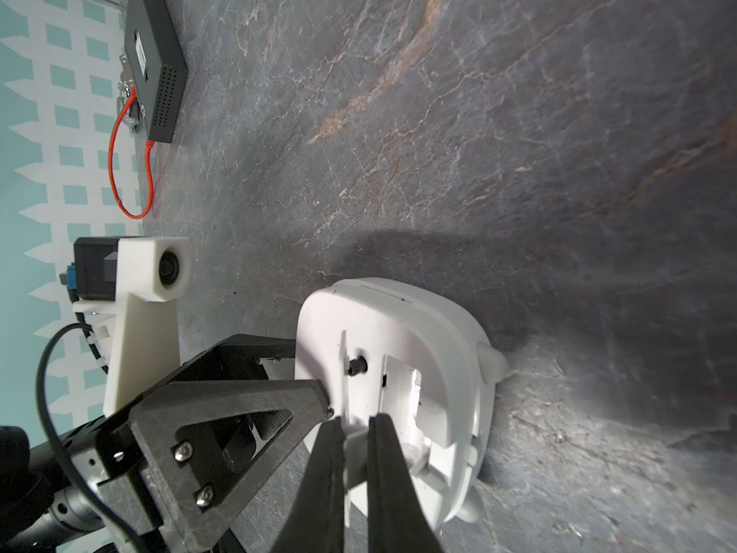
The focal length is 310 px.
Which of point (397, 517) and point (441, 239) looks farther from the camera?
point (441, 239)

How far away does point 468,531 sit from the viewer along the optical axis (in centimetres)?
14.9

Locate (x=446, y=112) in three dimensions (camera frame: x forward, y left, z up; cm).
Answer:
(13.4, -3.3, 6.6)

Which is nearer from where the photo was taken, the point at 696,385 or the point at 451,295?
the point at 696,385

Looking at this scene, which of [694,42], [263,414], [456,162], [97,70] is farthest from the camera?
[97,70]

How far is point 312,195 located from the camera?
0.660 feet

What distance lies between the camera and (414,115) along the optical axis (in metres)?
0.144

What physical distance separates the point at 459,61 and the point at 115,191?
619mm

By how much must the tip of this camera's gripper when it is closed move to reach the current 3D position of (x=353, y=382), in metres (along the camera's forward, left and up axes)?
(0.039, 0.003, 0.005)

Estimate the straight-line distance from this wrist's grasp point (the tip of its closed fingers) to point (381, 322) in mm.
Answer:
40

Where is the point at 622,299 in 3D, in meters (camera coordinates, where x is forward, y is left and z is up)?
(0.102, -0.080, -0.007)

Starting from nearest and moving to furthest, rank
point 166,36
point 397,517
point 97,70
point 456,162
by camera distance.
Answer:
point 397,517 < point 456,162 < point 166,36 < point 97,70

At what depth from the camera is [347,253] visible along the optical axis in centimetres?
18.5

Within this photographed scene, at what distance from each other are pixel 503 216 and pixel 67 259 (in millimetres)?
677

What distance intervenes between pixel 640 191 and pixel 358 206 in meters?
0.118

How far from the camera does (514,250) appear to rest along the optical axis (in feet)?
0.399

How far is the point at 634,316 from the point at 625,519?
0.209 ft

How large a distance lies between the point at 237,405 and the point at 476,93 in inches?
6.32

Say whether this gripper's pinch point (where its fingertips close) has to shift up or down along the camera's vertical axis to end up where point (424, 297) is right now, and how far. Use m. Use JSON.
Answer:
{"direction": "up", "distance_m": 0.040}

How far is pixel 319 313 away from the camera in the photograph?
0.146m

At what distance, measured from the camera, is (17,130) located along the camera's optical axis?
0.450 m

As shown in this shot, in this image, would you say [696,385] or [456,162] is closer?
[696,385]

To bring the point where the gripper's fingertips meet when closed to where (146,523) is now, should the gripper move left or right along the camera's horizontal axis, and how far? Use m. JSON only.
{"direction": "left", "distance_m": 0.094}

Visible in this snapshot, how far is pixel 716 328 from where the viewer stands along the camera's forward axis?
0.293 ft

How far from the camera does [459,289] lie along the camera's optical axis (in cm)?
13.9

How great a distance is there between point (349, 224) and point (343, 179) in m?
0.025

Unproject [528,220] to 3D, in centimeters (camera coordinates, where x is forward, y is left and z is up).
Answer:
(11.7, -5.9, 2.0)
